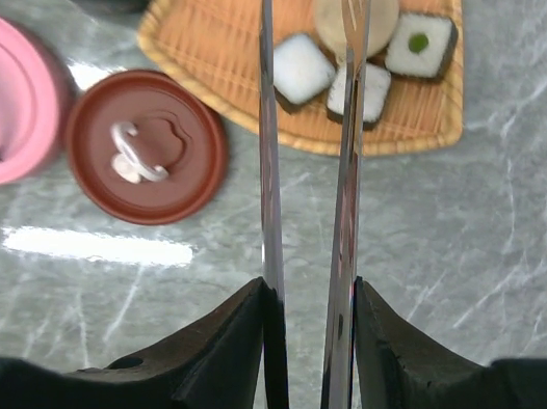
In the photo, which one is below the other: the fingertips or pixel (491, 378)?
pixel (491, 378)
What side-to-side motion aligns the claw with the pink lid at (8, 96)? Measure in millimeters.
left: 216 mm
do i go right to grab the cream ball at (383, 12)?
yes
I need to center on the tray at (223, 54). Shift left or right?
left
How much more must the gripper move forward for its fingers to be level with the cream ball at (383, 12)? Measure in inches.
8.2 in
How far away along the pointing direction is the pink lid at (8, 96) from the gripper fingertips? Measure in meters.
0.175 m
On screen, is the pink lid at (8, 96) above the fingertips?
yes
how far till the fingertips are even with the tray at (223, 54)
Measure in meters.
0.205 m
